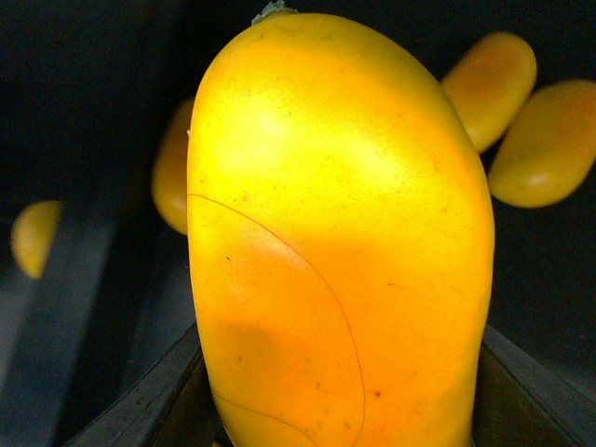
| closer: the point at <462, 305> or the point at <518, 116> | The point at <462, 305> |
| depth to the yellow-orange mango at <335, 233> | 61 mm |
| the yellow-orange mango at <335, 233>–the point at <297, 23> distance | 37 mm |
| nearest pick (the point at <297, 23>, the point at <504, 168>) | The point at <297, 23> |
| the point at <316, 156> depth value | 61 mm |
| depth to the point at <451, 210> | 61 mm |
| camera depth of the point at <261, 54> | 62 mm |
